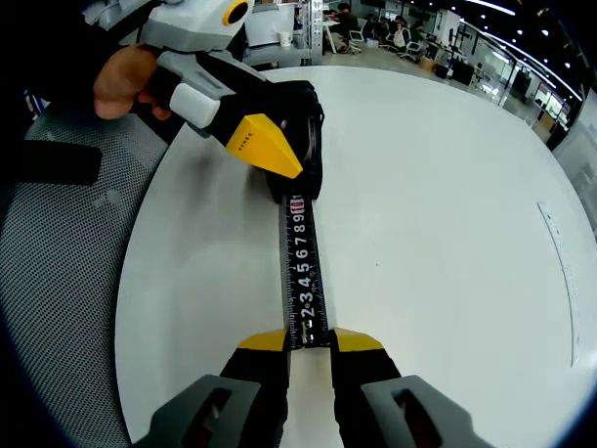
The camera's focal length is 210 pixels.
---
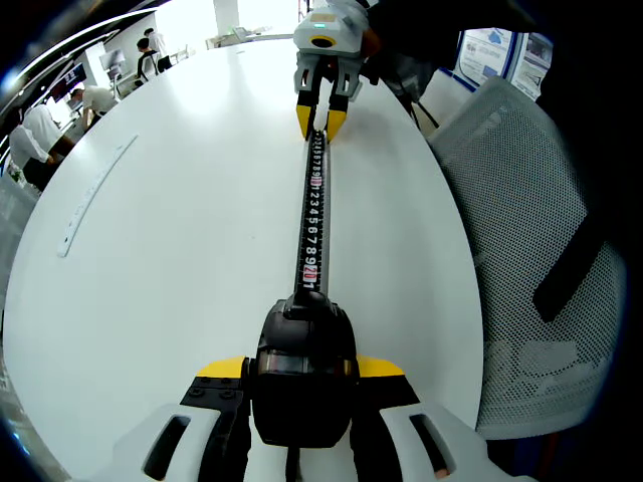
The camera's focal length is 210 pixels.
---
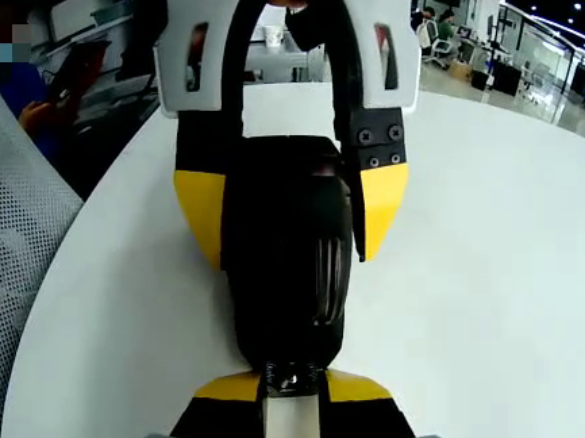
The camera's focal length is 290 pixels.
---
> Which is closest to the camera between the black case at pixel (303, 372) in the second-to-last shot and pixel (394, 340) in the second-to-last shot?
the black case at pixel (303, 372) in the second-to-last shot
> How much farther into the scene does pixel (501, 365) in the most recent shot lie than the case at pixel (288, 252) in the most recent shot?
Pixel (501, 365) in the most recent shot is 24 mm farther back.
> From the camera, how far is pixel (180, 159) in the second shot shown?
Looks like 248 mm.
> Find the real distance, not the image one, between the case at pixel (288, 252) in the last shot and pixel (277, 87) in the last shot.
approx 391 mm
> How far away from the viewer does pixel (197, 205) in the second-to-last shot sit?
The depth is 210 mm.
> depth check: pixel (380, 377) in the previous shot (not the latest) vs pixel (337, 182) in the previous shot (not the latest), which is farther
That would be pixel (337, 182) in the previous shot (not the latest).
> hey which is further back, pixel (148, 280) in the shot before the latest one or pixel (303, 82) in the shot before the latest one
Pixel (303, 82) in the shot before the latest one lies farther out.
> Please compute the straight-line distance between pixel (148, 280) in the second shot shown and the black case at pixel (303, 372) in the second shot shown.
Somewhere around 192 mm.
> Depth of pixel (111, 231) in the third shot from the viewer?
I'd estimate 191 mm.
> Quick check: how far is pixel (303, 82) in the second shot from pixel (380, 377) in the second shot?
About 317 mm apart.
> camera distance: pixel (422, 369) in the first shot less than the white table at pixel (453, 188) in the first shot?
yes
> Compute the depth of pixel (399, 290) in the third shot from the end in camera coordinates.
Depth: 133 mm.
